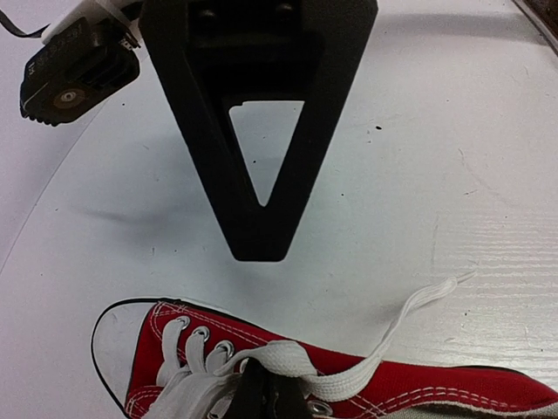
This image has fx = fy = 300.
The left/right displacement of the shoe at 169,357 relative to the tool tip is 5 cm left.
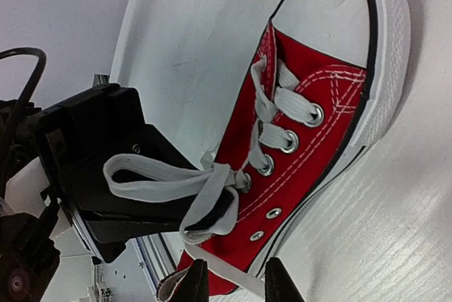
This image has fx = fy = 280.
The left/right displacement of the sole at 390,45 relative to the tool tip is 6 cm right.
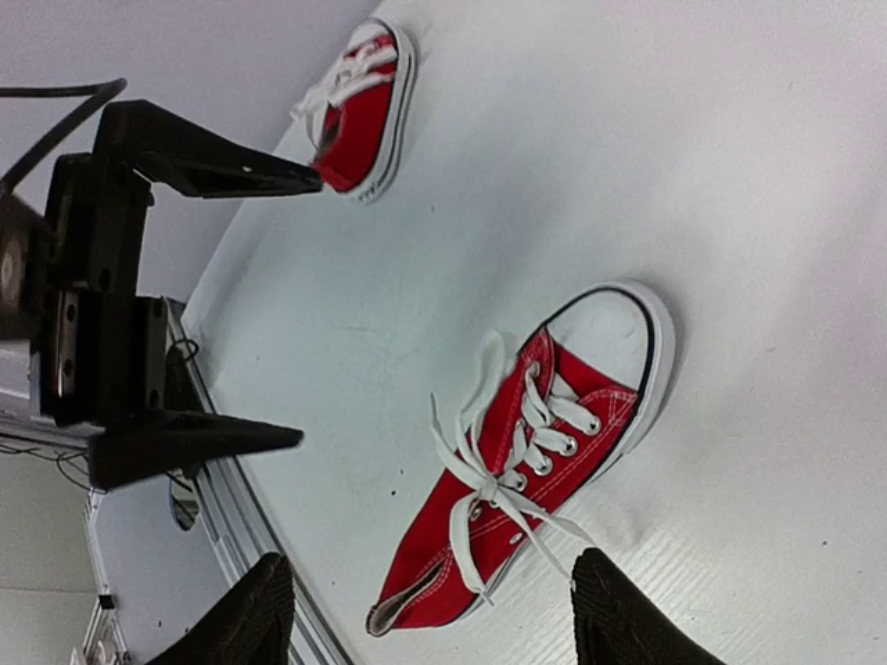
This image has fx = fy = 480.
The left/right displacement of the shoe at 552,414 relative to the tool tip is 6 cm right.
